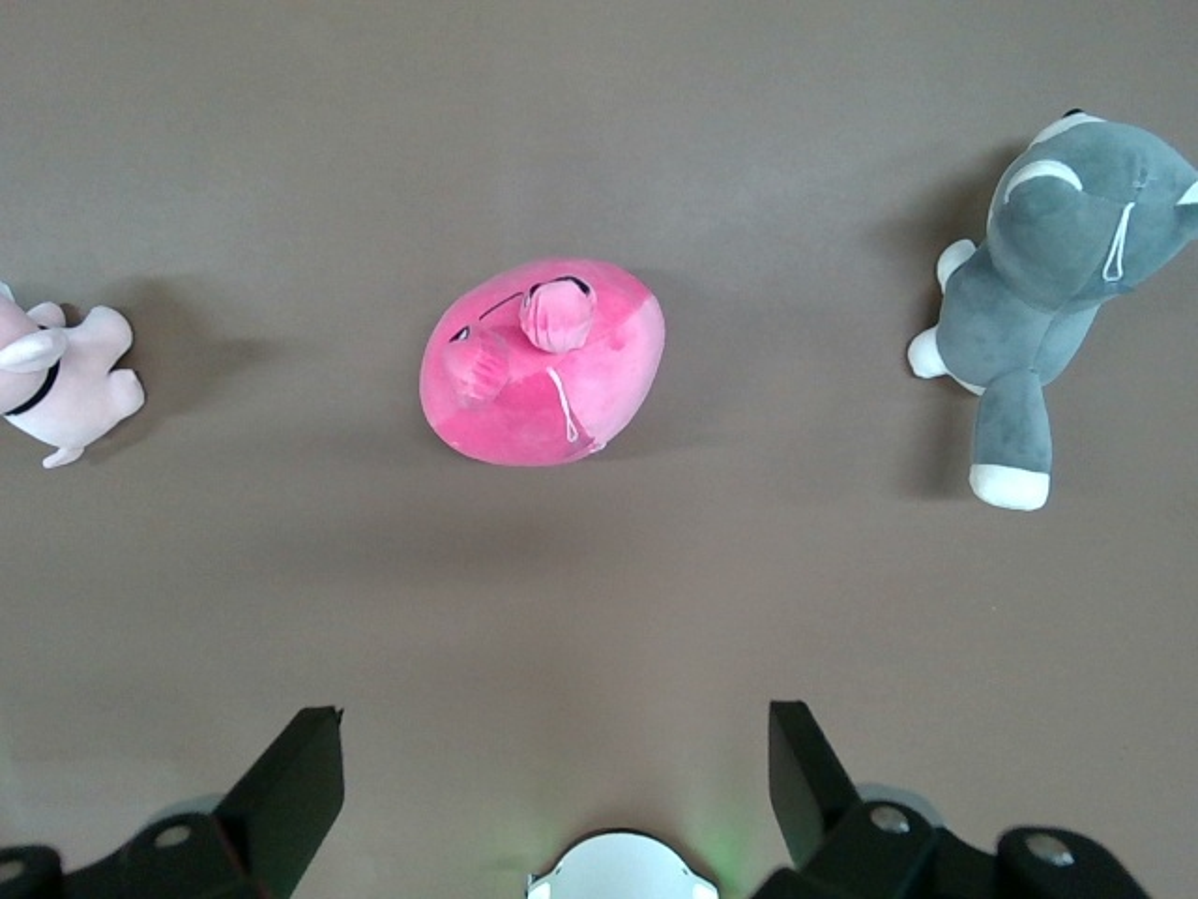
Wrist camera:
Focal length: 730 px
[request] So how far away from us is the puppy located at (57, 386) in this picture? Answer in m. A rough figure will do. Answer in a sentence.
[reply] The distance from the camera to the puppy located at (57, 386) is 0.56 m.
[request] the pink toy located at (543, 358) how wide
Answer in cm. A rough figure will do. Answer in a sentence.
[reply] The breadth of the pink toy located at (543, 358) is about 17 cm.
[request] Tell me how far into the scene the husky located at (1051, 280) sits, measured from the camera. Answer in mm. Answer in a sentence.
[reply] In camera coordinates, the husky located at (1051, 280) has a depth of 463 mm.
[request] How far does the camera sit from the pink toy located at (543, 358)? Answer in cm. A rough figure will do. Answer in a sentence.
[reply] The depth of the pink toy located at (543, 358) is 46 cm.
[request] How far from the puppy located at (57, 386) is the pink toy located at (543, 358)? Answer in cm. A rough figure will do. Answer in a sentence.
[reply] The actual distance between the pink toy located at (543, 358) and the puppy located at (57, 386) is close to 40 cm.
